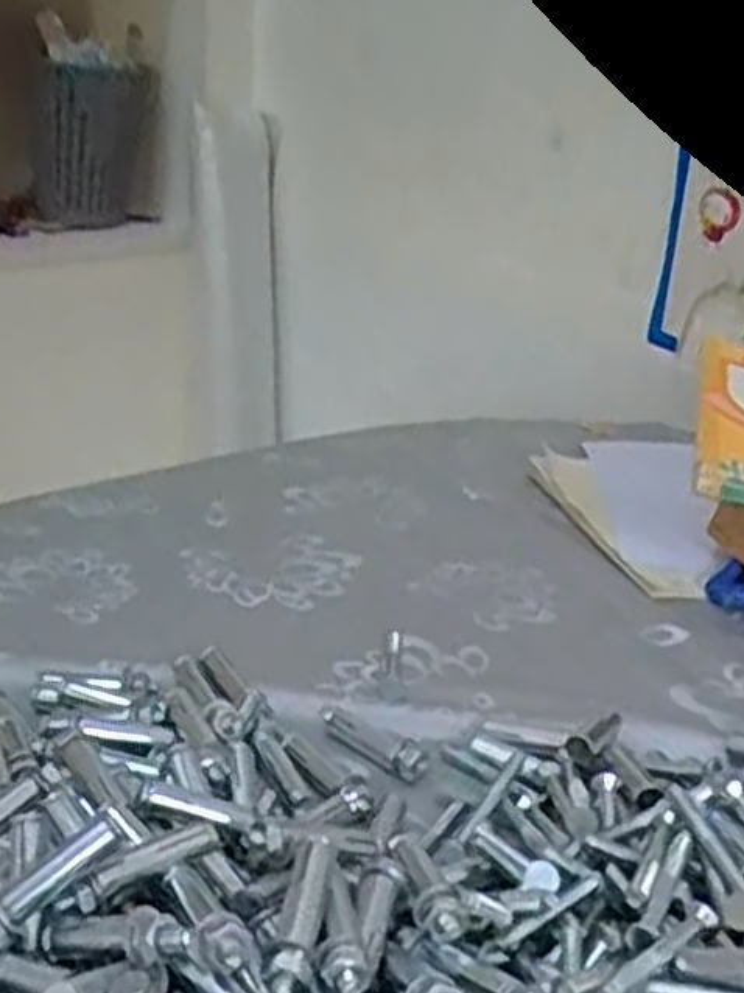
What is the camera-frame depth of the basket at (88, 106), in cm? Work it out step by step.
Edge pixels: (52, 10), (47, 223)
Real size across the view ≈ 24.8 cm
Apparent size = √((52 − 47)² + (223 − 10)²) = 213 px
Focal length ≈ 1180 px
Distance = focal length × real size ÷ apparent size = 1180 × 24.8 ÷ 213 = 137.4 cm
